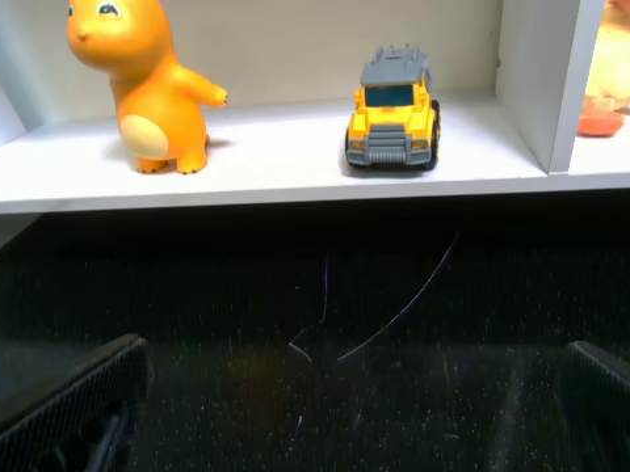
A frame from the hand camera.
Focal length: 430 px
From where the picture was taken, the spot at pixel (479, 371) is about 27.0 centimeters away.
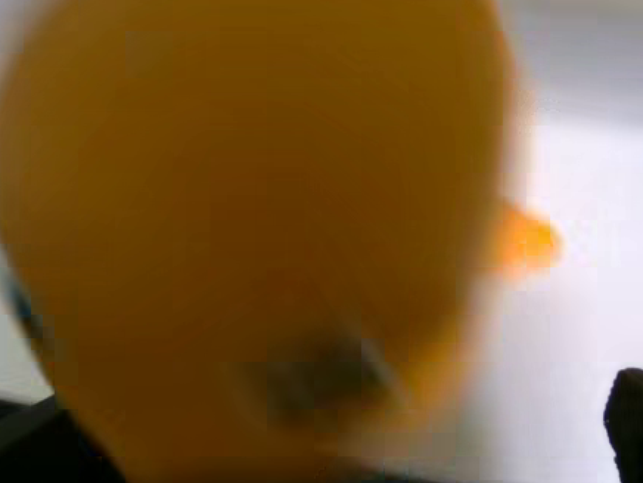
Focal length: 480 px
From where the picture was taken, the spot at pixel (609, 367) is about 14.8 centimeters away.
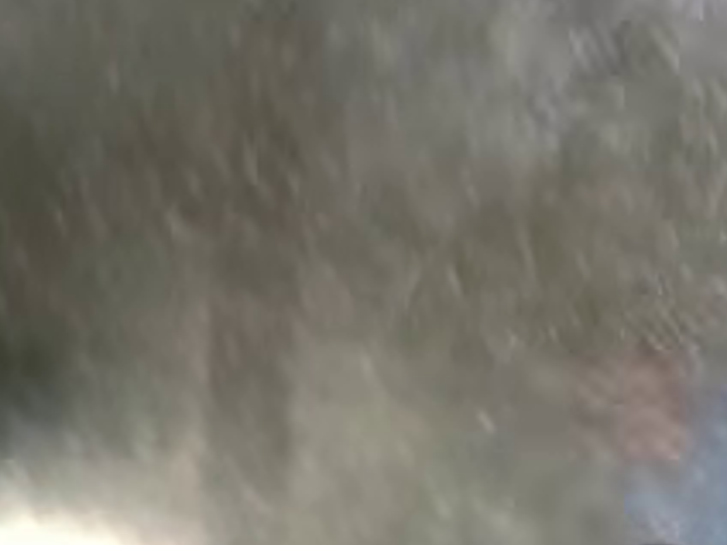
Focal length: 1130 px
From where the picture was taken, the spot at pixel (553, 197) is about 26.8 centimeters away.
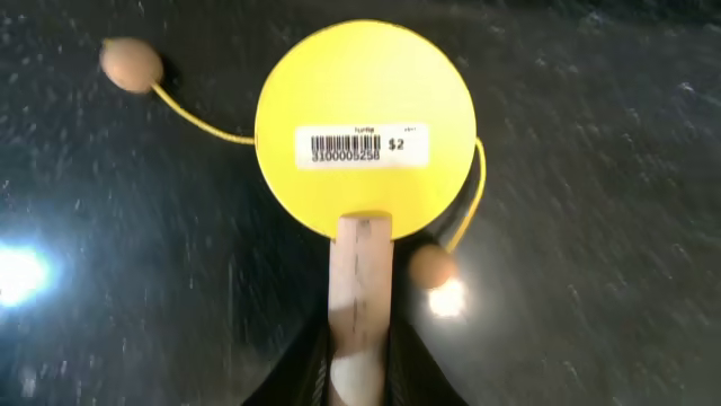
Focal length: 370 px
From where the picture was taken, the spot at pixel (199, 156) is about 9.8 centimeters away.
